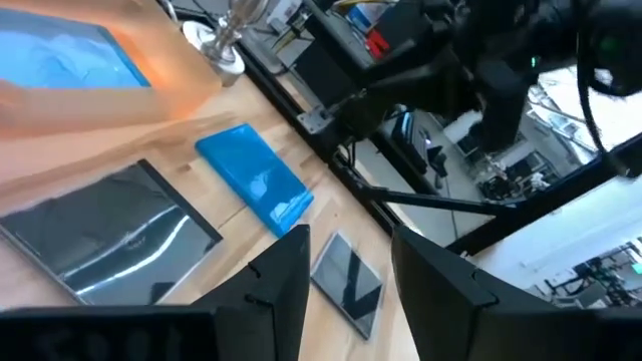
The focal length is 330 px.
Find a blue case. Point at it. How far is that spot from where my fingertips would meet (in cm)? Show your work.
Where the fingertips would meet: at (353, 239), depth ≈ 11.0 cm
Blue case: at (255, 171), depth ≈ 48.2 cm
Ahead = object depth - fingertip depth = 48.2 - 11.0 = 37.2 cm
Right of the fingertips ≈ -11.1 cm
Down from the fingertips ≈ -3.5 cm
Distance = √(ahead² + right² + down²) = √(37.2² + (-11.1)² + (-3.5)²) = 39.0 cm
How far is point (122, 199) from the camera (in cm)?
30.8
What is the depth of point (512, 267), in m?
3.213
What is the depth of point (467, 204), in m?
0.662
